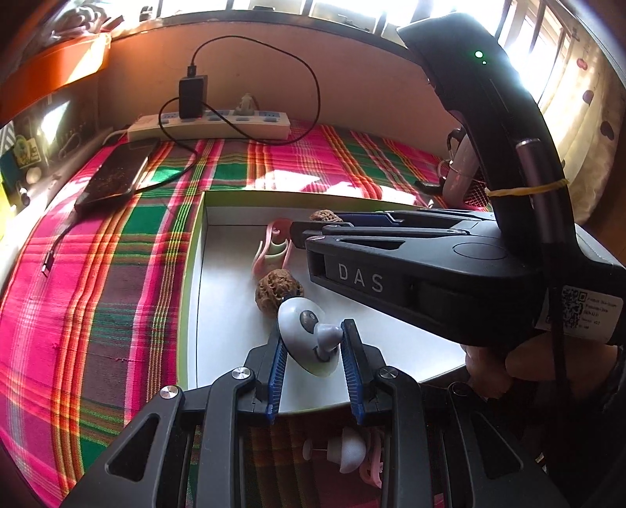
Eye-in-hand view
### I'd like the distance from the camera to the point at 340,434. Roughly is fine.
~11 cm

### I'd like the distance from the camera to the point at 306,162. Roughly is fine.
~29 cm

### I'd like the distance from the camera to the point at 198,112. Roughly is fine.
~28 cm

